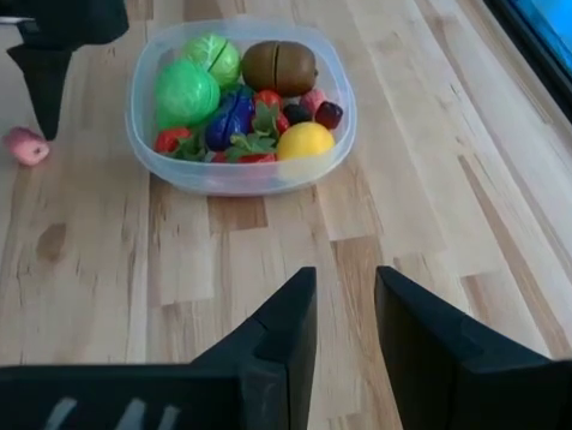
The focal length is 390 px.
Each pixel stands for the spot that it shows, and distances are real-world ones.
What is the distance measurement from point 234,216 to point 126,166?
0.10 metres

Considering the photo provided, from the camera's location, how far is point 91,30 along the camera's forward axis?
250 millimetres

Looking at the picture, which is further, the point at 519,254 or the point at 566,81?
the point at 566,81

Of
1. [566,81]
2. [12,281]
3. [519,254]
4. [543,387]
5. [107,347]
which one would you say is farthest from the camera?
[566,81]

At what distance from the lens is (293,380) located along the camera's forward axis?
2.51 inches

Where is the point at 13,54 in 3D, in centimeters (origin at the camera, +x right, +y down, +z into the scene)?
(-18.3, -10.8, 27.5)

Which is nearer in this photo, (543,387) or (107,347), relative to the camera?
(543,387)

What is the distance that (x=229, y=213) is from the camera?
0.999 ft

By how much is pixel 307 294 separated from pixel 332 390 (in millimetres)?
182

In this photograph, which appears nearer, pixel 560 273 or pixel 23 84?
pixel 560 273

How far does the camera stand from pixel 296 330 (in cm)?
6.8

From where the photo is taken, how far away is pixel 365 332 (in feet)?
0.85

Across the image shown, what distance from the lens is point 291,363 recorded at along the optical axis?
62mm

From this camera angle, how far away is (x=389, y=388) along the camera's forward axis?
241mm

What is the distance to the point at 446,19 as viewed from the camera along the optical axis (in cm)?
46.1

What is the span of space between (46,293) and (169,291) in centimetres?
7.9

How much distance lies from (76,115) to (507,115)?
0.41m

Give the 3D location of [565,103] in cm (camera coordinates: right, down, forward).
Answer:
(29.2, -11.6, 38.6)

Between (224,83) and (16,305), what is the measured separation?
0.22 m

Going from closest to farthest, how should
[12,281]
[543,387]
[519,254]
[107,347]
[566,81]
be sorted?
[543,387] < [107,347] < [12,281] < [519,254] < [566,81]

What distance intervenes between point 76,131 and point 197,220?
0.14 meters

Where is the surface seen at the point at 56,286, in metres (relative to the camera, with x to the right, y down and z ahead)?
(-0.152, 0.048, 0.269)

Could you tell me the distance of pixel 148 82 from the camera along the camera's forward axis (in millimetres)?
317
